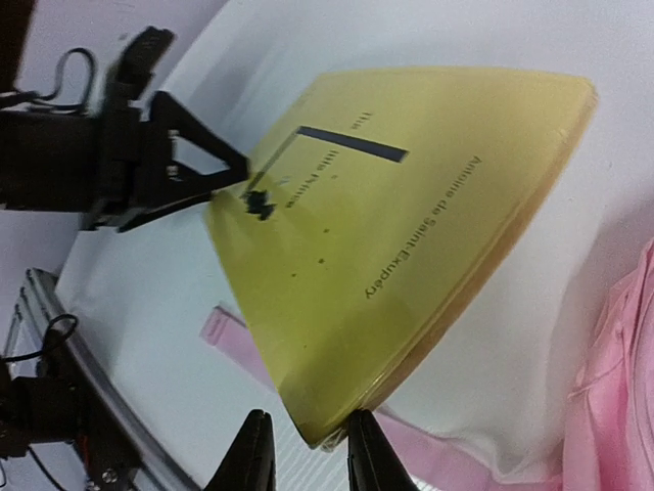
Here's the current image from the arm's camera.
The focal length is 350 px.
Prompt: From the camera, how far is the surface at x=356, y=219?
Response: 13 cm

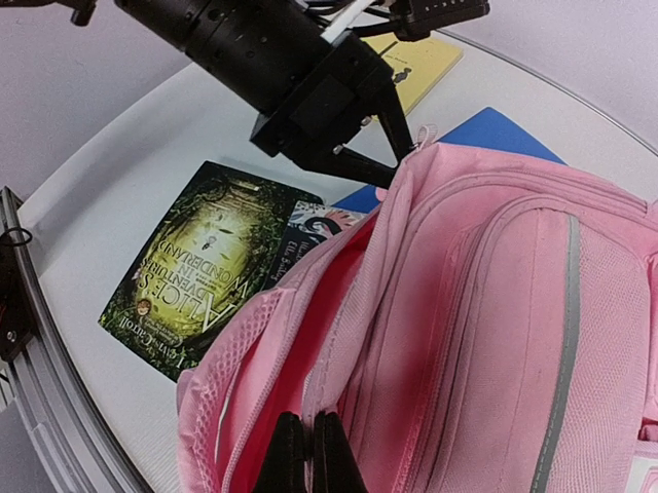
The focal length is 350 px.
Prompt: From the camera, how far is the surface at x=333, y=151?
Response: 18 cm

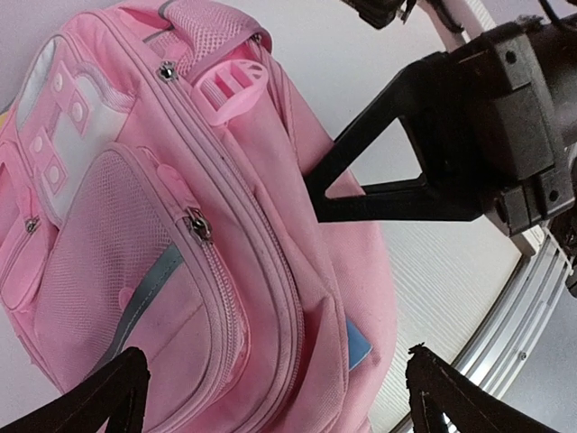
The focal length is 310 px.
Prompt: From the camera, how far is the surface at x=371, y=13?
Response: 13 cm

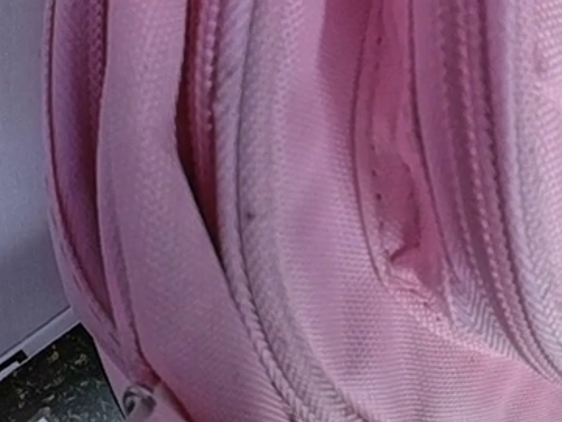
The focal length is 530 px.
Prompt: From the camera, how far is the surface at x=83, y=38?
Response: 8 cm

